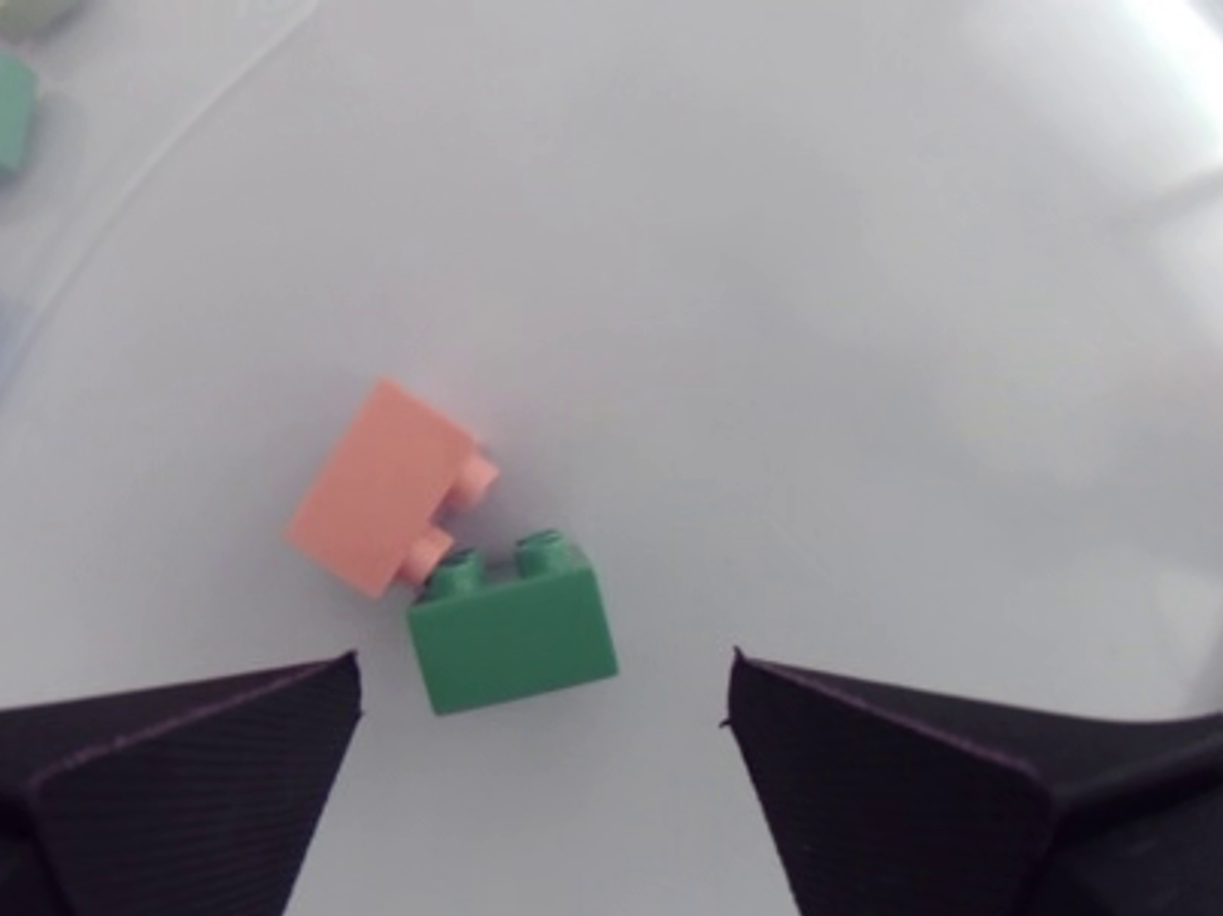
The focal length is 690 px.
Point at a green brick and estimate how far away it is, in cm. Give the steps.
Position in the image: (505, 626)
Edge pixels: (413, 645), (599, 598)
Size in the image = sqrt((599 - 413)**2 + (645 - 598)**2) = 192 px
Real size ~ 3.1 cm
Depth = focal length * real size / size in the image = 690 * 3.1 / 192 = 11.1 cm
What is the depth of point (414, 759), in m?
0.14
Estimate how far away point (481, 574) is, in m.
0.12
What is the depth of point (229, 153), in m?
0.13
